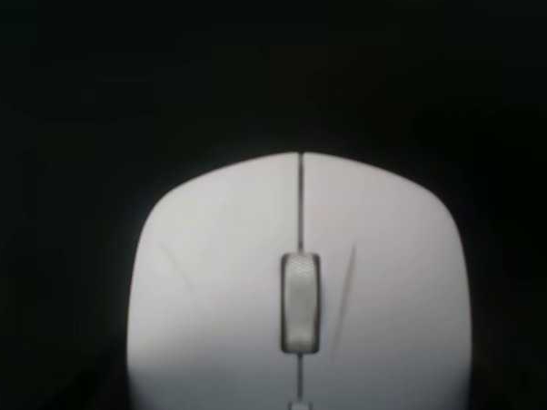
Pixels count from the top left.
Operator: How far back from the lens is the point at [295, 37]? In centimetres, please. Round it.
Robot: 13 centimetres.
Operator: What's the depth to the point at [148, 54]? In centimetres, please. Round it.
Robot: 13 centimetres.
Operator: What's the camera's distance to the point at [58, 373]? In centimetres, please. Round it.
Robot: 15 centimetres.
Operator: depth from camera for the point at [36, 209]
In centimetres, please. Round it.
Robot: 13 centimetres.
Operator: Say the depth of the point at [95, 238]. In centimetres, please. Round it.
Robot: 14 centimetres.
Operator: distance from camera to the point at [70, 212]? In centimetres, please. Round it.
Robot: 14 centimetres.
